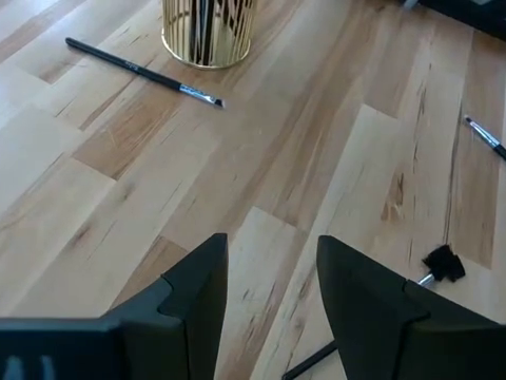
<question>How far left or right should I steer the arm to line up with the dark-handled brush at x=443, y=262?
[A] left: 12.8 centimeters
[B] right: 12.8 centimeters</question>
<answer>B</answer>
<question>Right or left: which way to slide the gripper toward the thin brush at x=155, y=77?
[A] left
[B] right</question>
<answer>A</answer>
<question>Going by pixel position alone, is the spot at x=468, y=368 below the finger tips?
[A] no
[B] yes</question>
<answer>B</answer>
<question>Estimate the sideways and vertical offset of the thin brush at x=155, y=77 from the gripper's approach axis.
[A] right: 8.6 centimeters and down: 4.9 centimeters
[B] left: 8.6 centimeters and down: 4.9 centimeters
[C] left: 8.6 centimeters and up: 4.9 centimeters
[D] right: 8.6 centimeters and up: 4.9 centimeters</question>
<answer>C</answer>
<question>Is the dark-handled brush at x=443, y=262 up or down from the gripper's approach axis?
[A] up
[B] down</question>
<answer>B</answer>
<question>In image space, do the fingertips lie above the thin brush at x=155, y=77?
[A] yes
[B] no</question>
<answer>B</answer>
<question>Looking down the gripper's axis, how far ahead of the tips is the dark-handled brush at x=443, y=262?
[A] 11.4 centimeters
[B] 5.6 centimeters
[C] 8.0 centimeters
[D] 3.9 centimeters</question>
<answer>A</answer>
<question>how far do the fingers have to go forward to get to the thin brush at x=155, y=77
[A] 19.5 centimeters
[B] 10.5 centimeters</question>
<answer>A</answer>
